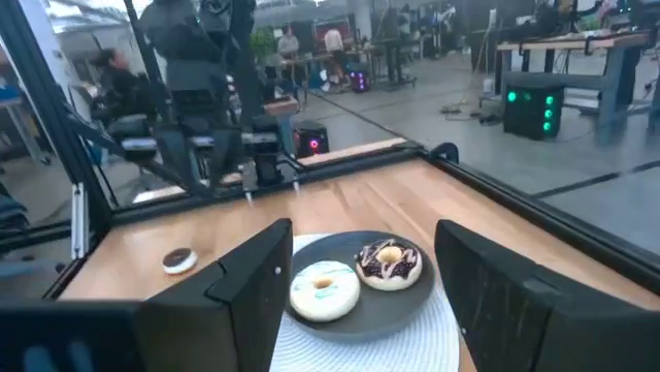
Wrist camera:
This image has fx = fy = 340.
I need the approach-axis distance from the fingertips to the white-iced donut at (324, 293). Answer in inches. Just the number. 8.1
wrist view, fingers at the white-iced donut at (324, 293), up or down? down
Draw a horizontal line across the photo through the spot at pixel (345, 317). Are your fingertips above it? yes
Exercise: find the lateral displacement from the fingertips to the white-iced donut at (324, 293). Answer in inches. left by 0.6
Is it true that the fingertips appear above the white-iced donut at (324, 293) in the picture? yes
